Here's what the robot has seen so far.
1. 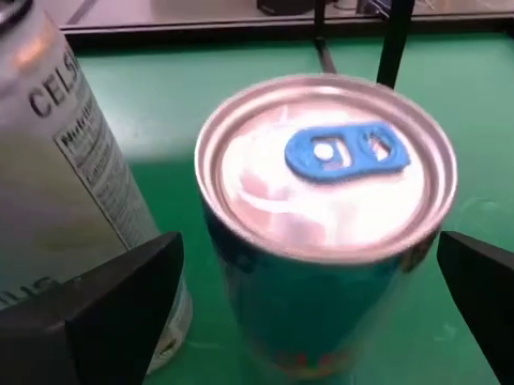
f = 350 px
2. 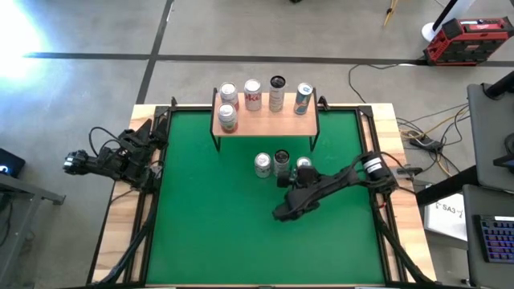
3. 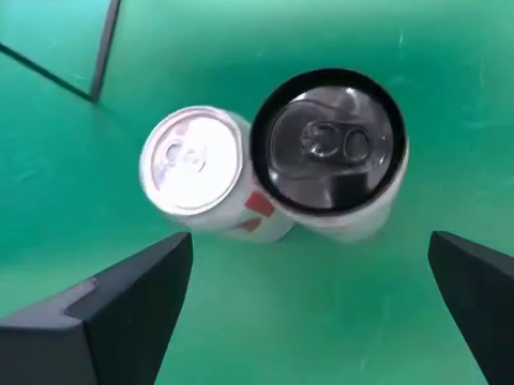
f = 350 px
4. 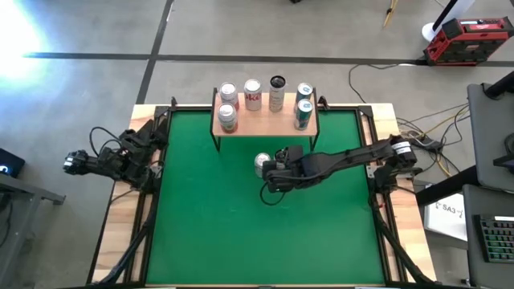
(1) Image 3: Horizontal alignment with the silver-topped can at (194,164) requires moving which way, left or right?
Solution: In the photo, the silver-topped can at (194,164) is found to the left of the gripper.
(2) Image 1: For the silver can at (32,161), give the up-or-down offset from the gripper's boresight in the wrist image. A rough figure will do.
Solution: In the tool frame, the silver can at (32,161)'s up/down displacement from the approach line is 4cm up.
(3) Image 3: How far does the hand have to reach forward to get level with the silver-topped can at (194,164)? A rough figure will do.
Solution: The forward distance from the fingertips along the gripper's axis to the silver-topped can at (194,164) is 6cm.
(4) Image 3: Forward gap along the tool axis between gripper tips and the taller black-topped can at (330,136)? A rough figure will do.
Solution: Along the tool axis, the taller black-topped can at (330,136) sits beyond the tool tip by 3cm.
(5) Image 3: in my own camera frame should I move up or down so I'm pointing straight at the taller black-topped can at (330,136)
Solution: To be aimed dead at the taller black-topped can at (330,136), I should move in my camera view up.
